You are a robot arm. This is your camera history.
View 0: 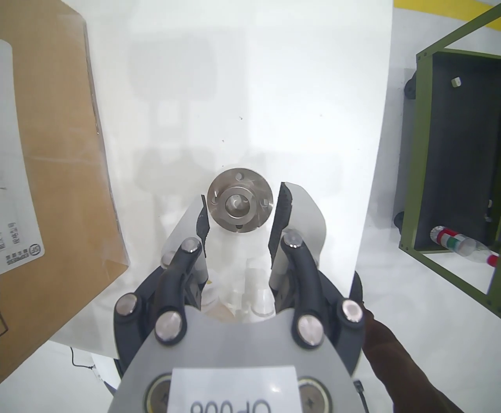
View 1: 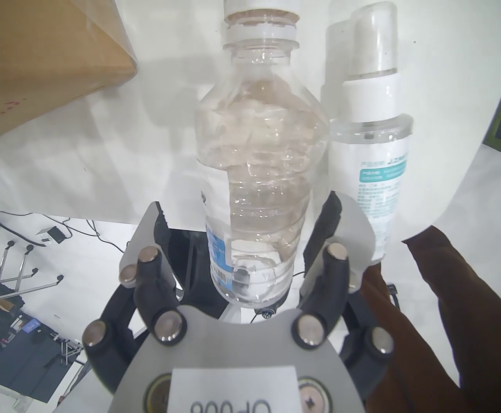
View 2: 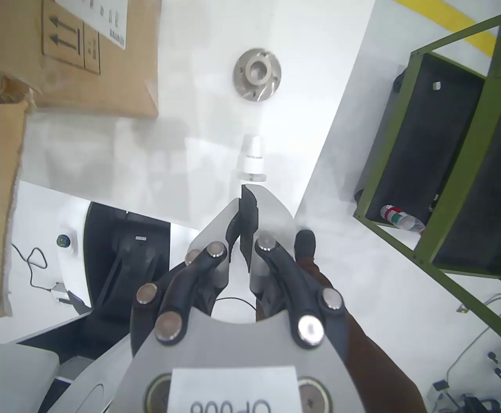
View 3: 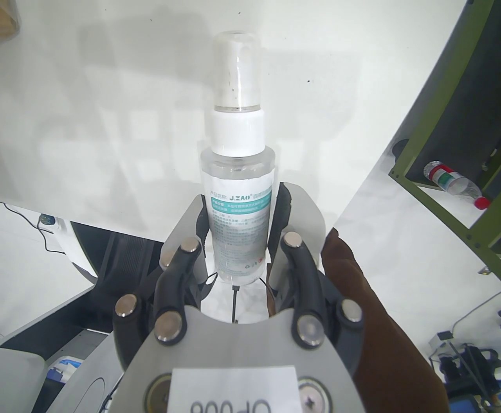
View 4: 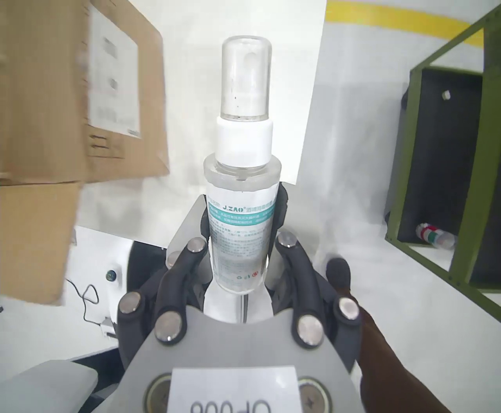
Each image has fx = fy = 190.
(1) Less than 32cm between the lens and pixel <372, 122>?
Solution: no
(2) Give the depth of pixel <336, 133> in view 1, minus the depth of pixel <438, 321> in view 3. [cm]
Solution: -133.0cm
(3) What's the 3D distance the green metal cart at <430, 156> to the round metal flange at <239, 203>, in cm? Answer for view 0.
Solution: 75.4cm
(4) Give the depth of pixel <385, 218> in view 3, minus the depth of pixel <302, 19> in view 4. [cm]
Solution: 61.7cm
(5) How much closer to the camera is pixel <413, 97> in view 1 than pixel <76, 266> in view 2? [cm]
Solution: 53.2cm
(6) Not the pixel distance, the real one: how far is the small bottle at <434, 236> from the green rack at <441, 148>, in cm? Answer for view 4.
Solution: 33.0cm
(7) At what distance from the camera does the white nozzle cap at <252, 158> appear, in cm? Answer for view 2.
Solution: 23.0cm
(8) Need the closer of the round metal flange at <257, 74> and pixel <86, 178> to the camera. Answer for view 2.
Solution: the round metal flange at <257, 74>
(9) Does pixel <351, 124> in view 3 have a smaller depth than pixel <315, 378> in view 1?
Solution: no
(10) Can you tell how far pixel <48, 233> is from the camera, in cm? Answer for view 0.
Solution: 11.5cm
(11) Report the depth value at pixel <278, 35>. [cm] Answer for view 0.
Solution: 13.2cm
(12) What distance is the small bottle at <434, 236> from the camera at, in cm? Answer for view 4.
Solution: 61.1cm
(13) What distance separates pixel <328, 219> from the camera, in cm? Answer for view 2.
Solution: 93.5cm
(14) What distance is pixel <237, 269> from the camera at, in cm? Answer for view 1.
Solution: 11.2cm
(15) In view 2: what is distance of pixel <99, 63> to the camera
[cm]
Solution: 13.1cm
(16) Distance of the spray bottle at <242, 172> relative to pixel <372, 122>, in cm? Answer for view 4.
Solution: 95.8cm
